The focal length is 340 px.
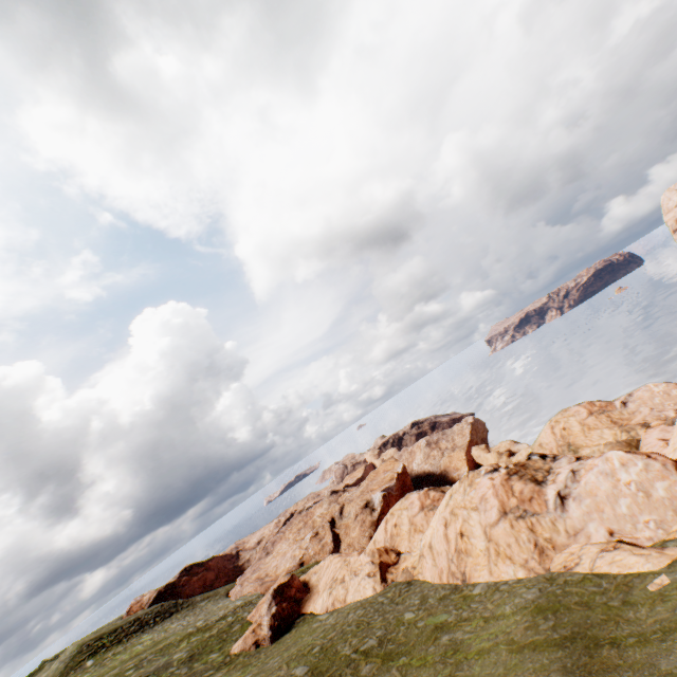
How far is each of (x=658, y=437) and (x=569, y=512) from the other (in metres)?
18.7

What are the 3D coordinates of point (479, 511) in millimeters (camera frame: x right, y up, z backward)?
(10286, -12598, -24656)

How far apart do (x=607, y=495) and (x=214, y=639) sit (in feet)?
127

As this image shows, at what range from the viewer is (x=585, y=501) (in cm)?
2092

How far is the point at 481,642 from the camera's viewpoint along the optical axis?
50.4 ft

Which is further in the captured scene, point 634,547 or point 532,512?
point 532,512

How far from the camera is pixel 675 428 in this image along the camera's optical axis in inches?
858

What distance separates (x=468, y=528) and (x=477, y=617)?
7038mm

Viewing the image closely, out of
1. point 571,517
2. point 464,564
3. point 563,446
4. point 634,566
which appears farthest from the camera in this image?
point 563,446

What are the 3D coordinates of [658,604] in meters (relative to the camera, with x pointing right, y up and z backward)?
(12.20, -10.14, -12.91)

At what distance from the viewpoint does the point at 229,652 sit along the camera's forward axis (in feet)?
101

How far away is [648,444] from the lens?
103 feet

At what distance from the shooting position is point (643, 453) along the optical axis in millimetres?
20672

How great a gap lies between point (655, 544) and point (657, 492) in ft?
9.24

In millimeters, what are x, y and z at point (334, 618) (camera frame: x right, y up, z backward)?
(-293, -22162, -26812)

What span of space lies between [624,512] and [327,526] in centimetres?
4871

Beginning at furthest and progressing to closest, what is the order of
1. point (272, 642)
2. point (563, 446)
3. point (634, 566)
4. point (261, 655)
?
1. point (563, 446)
2. point (272, 642)
3. point (261, 655)
4. point (634, 566)

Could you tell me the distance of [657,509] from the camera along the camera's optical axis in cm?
1888

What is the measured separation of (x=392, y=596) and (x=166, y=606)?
52.8 meters

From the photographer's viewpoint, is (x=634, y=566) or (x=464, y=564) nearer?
(x=634, y=566)

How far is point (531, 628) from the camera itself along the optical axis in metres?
14.4

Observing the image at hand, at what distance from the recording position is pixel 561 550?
2034 cm

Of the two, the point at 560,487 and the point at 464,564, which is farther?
the point at 464,564
